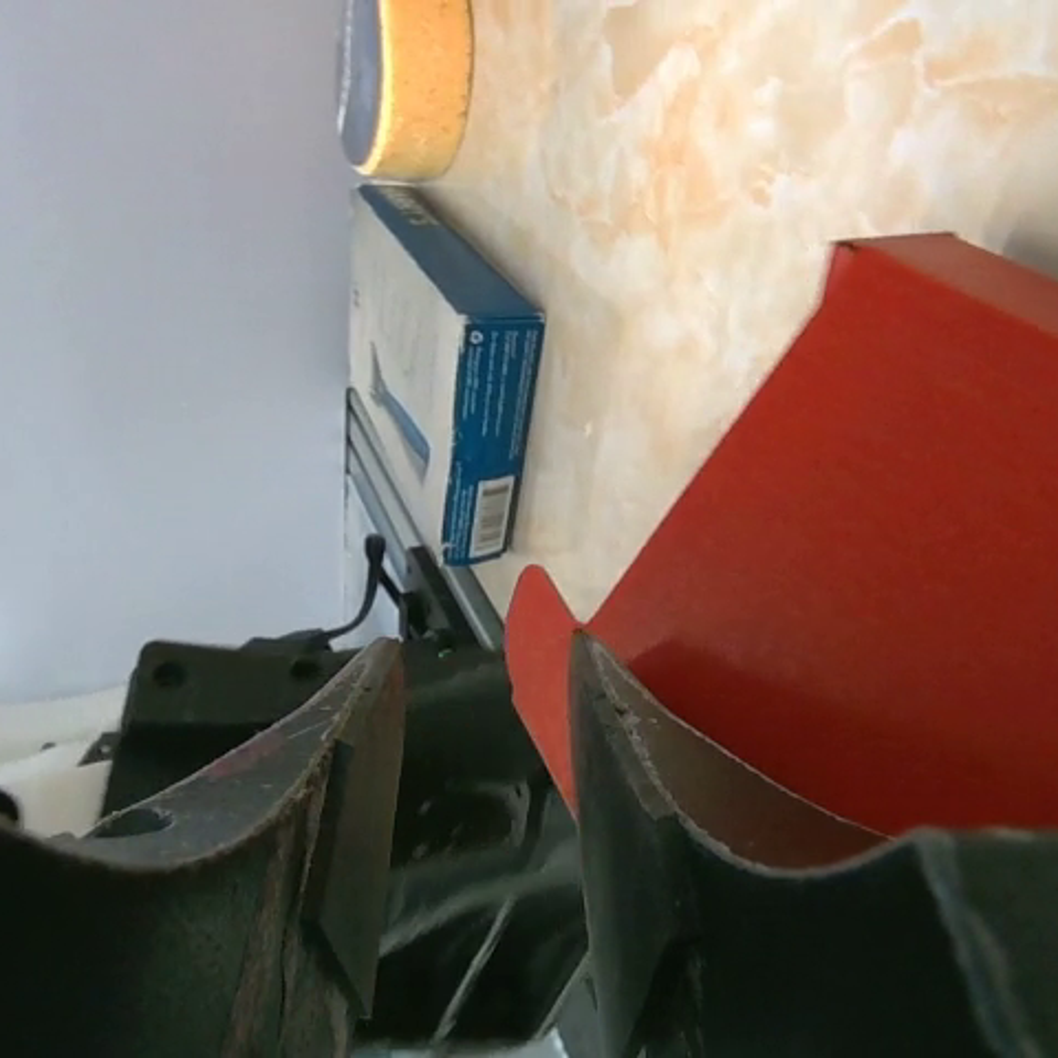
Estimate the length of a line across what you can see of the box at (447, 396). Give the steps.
Physical size ≈ 15.1 cm
Edges: (447, 228), (447, 563)
Size in pixels = 563 - 228 = 335 px
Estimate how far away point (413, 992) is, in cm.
18.4
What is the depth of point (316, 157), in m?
0.578
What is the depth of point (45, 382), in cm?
59.7
